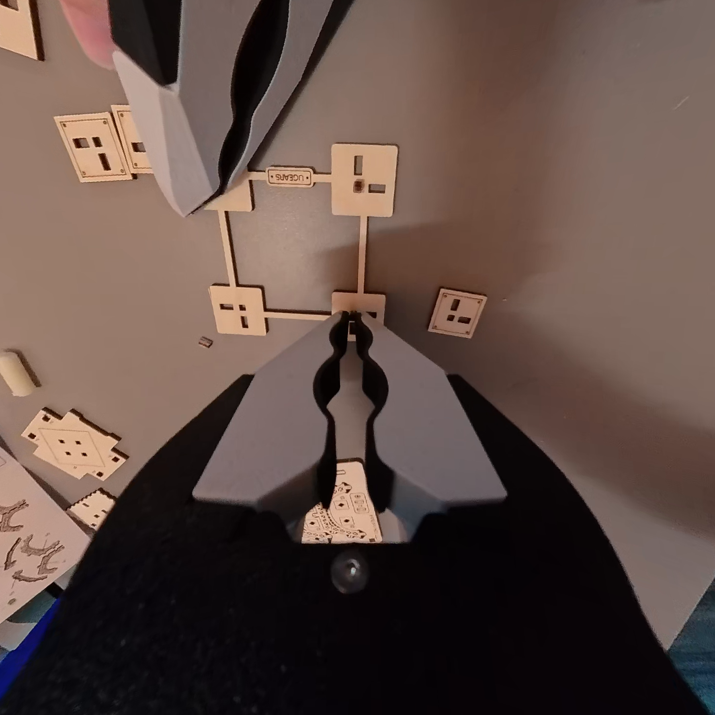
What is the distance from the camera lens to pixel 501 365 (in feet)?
0.569

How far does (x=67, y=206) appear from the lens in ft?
0.453

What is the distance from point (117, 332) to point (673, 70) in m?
0.257

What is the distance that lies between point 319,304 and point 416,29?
10.6 cm

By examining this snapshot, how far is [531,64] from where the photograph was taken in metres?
0.110

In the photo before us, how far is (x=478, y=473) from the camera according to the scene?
2.76 inches

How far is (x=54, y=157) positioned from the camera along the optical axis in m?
0.128

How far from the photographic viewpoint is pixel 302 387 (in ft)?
0.302

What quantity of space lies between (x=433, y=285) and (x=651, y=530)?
25.4 centimetres

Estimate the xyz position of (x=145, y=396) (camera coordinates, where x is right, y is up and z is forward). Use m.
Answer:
(-0.127, -0.024, 0.192)

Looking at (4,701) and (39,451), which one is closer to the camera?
(4,701)

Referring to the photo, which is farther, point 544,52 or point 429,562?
point 544,52

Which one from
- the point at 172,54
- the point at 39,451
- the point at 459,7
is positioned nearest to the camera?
the point at 172,54

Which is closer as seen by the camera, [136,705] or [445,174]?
[136,705]

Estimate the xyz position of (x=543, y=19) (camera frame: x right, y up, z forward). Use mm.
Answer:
(61, 110, 104)

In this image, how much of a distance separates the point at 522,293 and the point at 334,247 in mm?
90

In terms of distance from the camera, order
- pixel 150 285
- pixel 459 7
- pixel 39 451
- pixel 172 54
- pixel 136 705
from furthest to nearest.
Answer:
pixel 39 451, pixel 150 285, pixel 459 7, pixel 172 54, pixel 136 705

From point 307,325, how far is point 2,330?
0.543ft

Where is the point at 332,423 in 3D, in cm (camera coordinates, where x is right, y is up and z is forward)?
(-0.6, -1.6, 8.1)

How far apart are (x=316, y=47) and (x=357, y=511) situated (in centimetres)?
25.3

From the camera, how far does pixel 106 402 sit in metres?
0.195

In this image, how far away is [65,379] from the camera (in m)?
0.187

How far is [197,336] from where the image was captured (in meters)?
0.170
